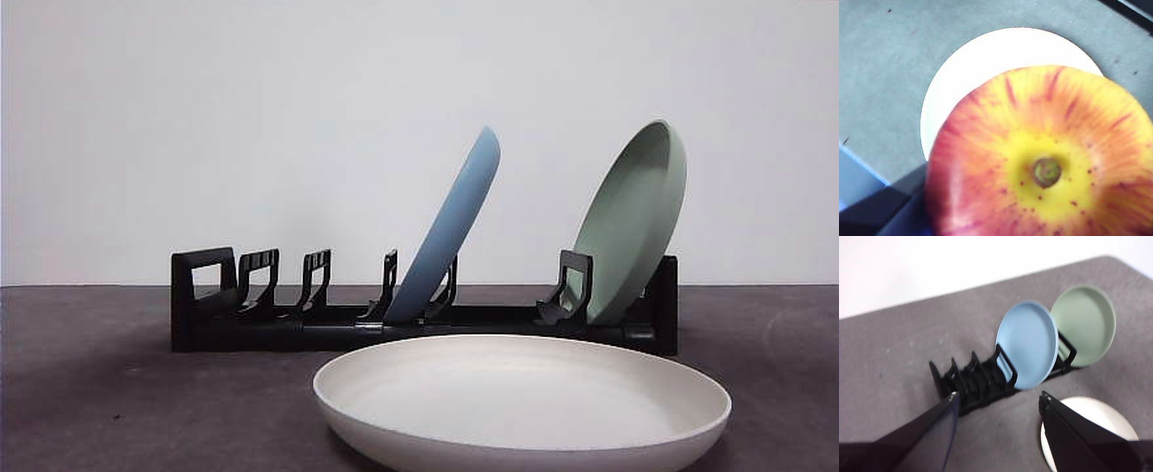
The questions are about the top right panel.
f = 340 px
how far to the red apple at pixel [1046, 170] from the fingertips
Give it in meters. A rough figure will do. 0.05 m
